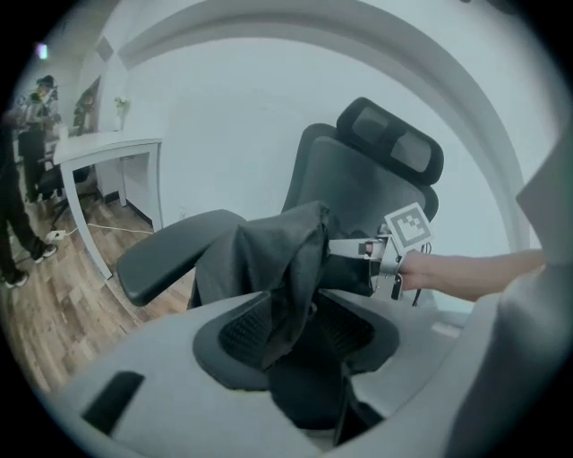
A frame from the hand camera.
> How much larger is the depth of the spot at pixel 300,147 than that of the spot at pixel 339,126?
Around 6.9cm.
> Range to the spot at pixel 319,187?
Around 44.2cm.
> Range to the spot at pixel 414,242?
Around 15.9cm.
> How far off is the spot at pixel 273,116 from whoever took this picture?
Around 43.4cm.
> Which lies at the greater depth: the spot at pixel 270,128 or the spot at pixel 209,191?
The spot at pixel 209,191.
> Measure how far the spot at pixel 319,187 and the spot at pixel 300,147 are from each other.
Around 14.9cm.
